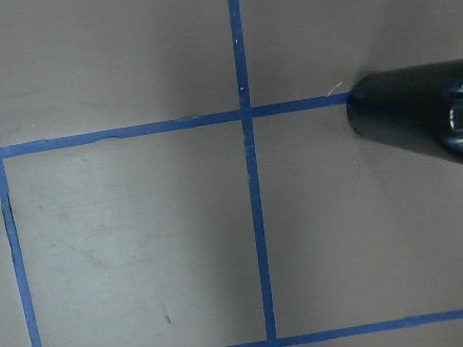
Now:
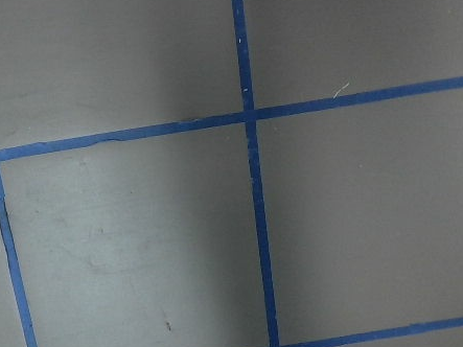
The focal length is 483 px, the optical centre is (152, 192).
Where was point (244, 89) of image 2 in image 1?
[240, 88]
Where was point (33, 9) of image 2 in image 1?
[37, 11]
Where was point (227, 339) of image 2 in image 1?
[225, 331]
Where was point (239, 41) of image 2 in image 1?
[236, 41]
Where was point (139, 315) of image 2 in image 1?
[139, 308]
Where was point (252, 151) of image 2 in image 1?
[249, 147]
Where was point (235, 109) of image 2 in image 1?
[232, 107]
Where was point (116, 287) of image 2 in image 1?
[117, 281]
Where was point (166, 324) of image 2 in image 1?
[166, 317]
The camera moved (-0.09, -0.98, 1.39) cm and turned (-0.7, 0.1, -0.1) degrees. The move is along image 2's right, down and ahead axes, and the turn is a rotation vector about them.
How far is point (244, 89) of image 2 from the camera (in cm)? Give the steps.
Same point in image 1: (240, 88)
Lens distortion: small
Without the rotation = (240, 88) rotated by (0.7, -0.1, 0.1) degrees = (240, 82)
Disparity in y = 82 - 89 = -7 px, too small to triangulate
Depth ≈ 43.8 cm
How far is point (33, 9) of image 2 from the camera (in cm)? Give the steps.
Same point in image 1: (37, 11)
Lens distortion: small
Without the rotation = (37, 11) rotated by (0.7, -0.1, 0.1) degrees = (36, 4)
Disparity in y = 4 - 9 = -5 px, too small to triangulate
Depth ≈ 42.0 cm
